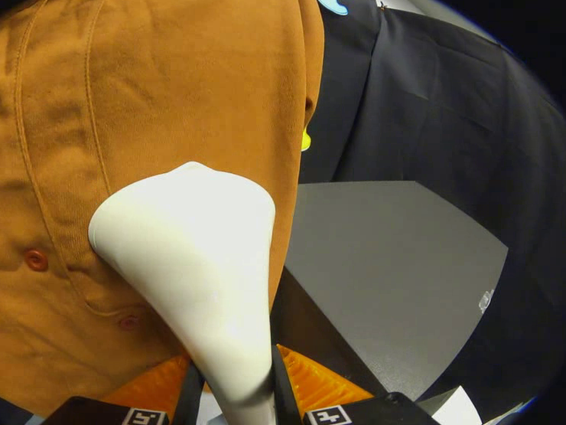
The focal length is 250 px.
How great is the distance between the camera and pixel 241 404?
8.5 centimetres

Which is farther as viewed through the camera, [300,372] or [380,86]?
[380,86]

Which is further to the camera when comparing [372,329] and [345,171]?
[345,171]

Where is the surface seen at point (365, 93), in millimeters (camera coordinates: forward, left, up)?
(903, -368, 576)

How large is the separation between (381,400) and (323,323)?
11.8 cm

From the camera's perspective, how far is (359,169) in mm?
1030

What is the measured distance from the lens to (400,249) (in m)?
0.28

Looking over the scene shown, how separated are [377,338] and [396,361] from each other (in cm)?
2.7

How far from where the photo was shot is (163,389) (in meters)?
0.07

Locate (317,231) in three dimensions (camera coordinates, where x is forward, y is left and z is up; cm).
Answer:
(27.9, -3.8, -2.4)

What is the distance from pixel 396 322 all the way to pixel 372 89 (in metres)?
1.03

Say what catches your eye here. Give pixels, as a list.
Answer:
- white garment steamer (201,266)
- hanging orange-brown shirt (109,112)

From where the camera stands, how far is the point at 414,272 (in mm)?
243

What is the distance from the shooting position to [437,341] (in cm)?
15.3

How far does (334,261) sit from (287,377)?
0.512 ft

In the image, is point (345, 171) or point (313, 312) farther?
point (345, 171)

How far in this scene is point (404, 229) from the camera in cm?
32.8

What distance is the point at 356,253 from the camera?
0.832 ft
